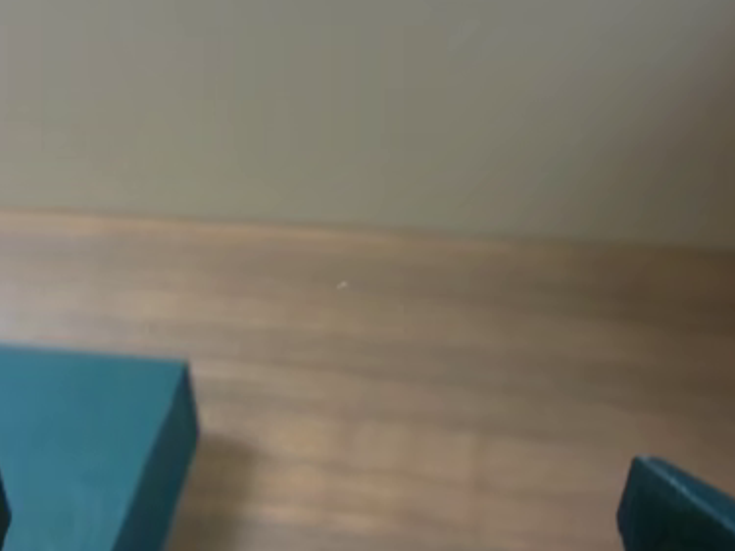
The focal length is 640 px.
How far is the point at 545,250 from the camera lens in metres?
0.743

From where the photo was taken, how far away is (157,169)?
2.408 ft

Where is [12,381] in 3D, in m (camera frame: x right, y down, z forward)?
(-0.259, 0.077, 0.446)

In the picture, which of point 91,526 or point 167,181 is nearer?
point 91,526

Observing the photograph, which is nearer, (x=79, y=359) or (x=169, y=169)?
(x=79, y=359)

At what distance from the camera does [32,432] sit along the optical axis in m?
0.411

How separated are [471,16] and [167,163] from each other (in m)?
0.374

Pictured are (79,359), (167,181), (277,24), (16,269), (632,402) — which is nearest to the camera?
(79,359)

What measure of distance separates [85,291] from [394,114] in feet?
1.247

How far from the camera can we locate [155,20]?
625mm

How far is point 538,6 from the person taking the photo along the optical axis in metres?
0.601

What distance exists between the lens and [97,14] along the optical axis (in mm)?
623

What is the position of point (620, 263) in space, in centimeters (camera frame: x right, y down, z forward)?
(27.8, -1.4, 72.6)

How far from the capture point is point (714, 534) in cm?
7.8

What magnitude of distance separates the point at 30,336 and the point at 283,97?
0.354 metres

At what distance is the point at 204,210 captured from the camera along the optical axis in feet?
2.512

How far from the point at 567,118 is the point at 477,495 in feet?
1.291

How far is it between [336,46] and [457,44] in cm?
12.1

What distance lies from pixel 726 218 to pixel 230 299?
0.551 meters

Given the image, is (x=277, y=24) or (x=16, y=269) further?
(x=16, y=269)

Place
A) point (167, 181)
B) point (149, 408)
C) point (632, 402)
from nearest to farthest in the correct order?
point (149, 408) → point (632, 402) → point (167, 181)

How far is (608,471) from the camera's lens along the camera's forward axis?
50.9 centimetres

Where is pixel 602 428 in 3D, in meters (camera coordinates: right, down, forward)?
(0.191, 0.125, 0.542)
